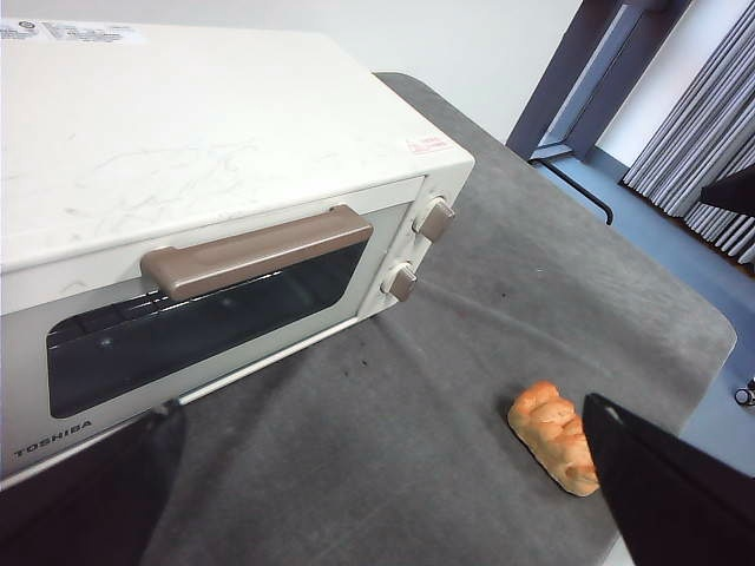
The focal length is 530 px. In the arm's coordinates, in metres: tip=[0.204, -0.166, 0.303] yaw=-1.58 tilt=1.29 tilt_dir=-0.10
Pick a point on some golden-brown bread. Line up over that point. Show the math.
Golden-brown bread: pixel (551, 433)
Where the gripper would land: below the picture
Offset right in the picture ≈ 0.236 m
Offset up in the picture ≈ 0.229 m
Picture right, in the arm's axes = (cos(yaw), sin(yaw)) = (cos(-1.58), sin(-1.58)) = (-0.009, -1.000)
Picture up, in the arm's axes = (-sin(yaw), cos(yaw)) = (1.000, -0.009)
Move = offset right × picture right + offset up × picture up = 0.236 × (-0.009, -1.000) + 0.229 × (1.000, -0.009) = (0.227, -0.238) m
New position = tip + move = (0.204, -0.166) + (0.227, -0.238) = (0.431, -0.404) m
Length of the move = √(0.227² + (-0.238)²) = 0.329 m
Lined up to begin with (within 0.02 m)? 0.329 ≥ 0.02, so no
